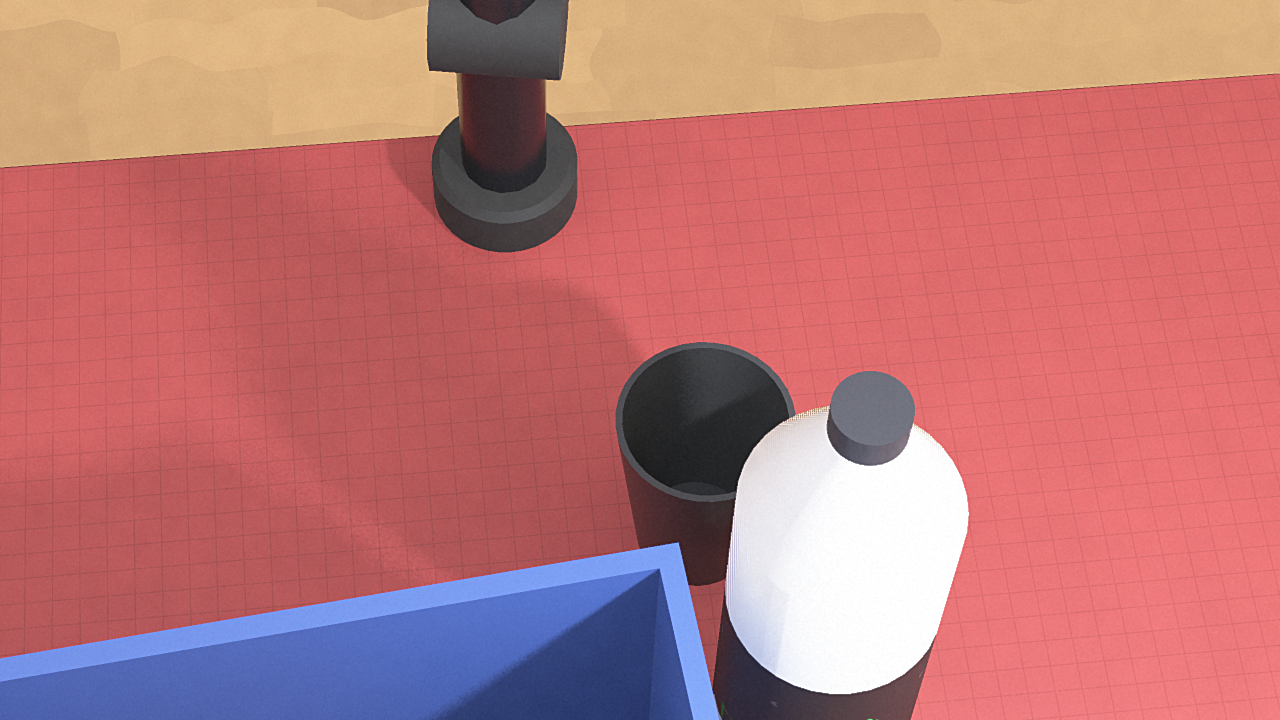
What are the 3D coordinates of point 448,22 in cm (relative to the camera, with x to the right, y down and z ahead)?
(-8.6, -15.1, 119.2)

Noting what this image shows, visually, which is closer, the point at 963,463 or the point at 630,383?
the point at 630,383

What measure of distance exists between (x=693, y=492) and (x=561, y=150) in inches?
7.38

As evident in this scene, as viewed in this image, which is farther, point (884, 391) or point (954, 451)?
point (954, 451)

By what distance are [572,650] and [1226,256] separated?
1.509 feet

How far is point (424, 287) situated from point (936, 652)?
1.020ft

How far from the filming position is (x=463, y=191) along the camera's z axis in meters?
1.308

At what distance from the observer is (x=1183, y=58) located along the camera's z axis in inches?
93.22

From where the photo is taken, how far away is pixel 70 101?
7.601 ft

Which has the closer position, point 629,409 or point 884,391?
point 884,391

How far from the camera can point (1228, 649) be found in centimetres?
123.5

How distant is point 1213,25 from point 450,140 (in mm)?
1240

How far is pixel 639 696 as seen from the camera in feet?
3.657

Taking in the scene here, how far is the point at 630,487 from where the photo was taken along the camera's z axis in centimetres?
118.2

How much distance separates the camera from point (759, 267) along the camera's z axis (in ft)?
4.368

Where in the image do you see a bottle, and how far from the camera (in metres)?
[839, 561], 0.974 metres

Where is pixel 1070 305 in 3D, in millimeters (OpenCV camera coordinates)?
(214, -27, 1325)

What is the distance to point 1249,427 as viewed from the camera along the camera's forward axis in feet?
4.242
